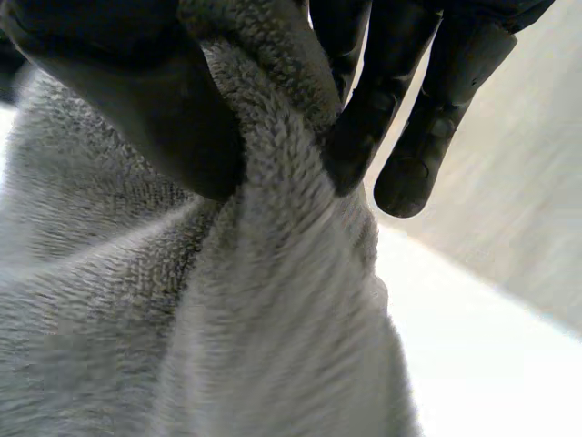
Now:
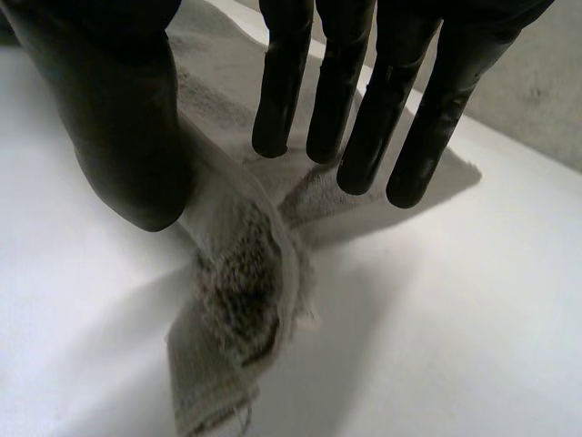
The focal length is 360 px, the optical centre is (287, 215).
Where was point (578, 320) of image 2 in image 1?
out of view
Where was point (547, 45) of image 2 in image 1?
out of view
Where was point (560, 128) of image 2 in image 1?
out of view
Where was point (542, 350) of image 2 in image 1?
out of view
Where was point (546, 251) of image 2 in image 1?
out of view
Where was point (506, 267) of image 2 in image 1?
out of view
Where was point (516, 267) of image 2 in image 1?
out of view
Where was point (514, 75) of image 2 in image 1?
out of view
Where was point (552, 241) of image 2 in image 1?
out of view
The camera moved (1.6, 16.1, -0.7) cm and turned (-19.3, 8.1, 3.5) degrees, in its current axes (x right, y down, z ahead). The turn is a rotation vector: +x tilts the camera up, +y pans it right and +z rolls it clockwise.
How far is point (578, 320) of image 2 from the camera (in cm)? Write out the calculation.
In image 1: out of view, so can't triangulate
Estimated depth ≈ 22.0 cm
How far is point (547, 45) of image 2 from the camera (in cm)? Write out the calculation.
In image 1: out of view, so can't triangulate
Estimated depth ≈ 53.7 cm
